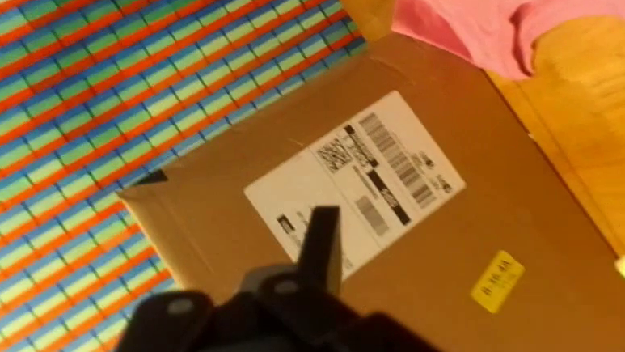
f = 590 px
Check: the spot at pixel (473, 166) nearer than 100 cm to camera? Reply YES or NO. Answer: YES.
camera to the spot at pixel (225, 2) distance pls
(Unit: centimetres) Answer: That's 92.5 cm.
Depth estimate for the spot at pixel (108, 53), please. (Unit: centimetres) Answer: Maybe 89.2 cm.
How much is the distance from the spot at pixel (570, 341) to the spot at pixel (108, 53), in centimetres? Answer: I get 72.5 cm.
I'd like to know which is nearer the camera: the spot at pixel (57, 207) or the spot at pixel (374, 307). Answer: The spot at pixel (374, 307), I think.
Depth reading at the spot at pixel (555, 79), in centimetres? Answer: 44.2 cm or so.
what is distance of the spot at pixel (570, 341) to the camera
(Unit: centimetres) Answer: Roughly 47.9 cm.
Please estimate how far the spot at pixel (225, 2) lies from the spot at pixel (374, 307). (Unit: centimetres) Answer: Estimated: 62.1 cm.
